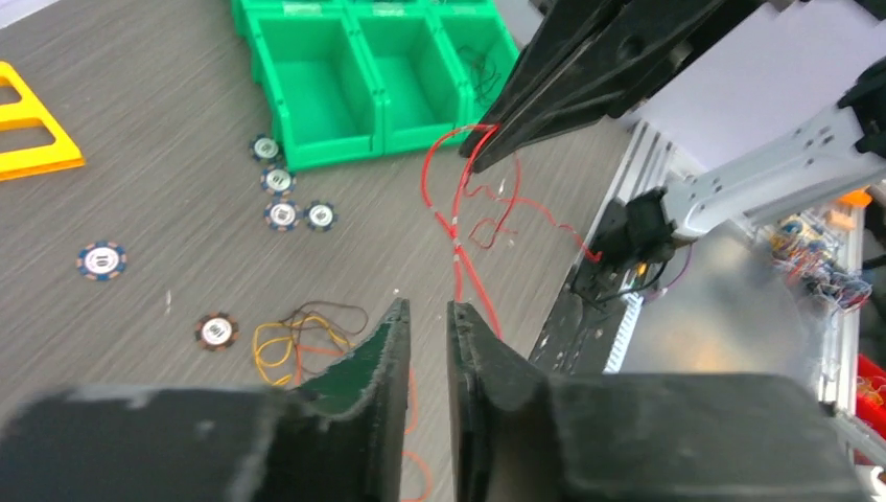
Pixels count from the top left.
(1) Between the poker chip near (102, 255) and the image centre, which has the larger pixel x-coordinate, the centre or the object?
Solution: The centre
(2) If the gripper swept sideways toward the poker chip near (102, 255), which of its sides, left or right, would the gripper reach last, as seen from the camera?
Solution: Left
